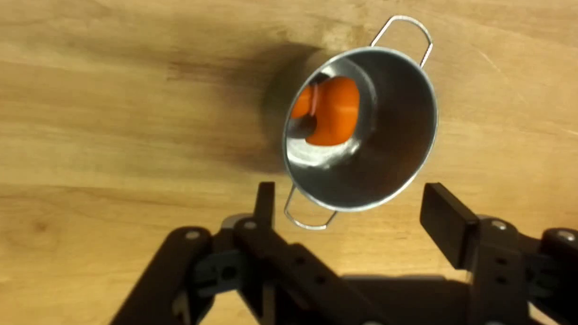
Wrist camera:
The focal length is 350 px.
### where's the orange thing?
it's inside the metal pot.

### Figure out the depth difference between the spot at pixel [564, 47] and the closer spot at pixel [366, 303]
Answer in millimetres.
220

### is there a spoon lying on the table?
no, there's no spoon on the table.

### Please tell me the depth of the spot at pixel [8, 187] as seen from the camera. Answer in millimetres.
219

### Need depth of the cup seen at [397, 132] from the camera. Answer in millimetres.
234

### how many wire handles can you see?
there are two wire handles.

### If you measured straight from the spot at pixel [564, 47] to the spot at pixel [181, 250] with a ruler, what would you get? Answer in millimetres.
350

